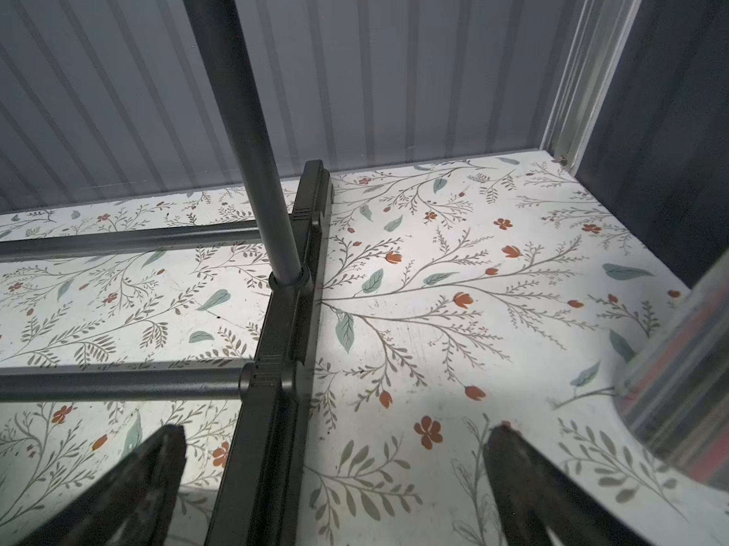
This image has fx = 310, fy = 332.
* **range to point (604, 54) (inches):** 14.2
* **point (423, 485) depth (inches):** 6.8
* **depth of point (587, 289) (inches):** 10.1
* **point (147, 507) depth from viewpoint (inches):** 2.8
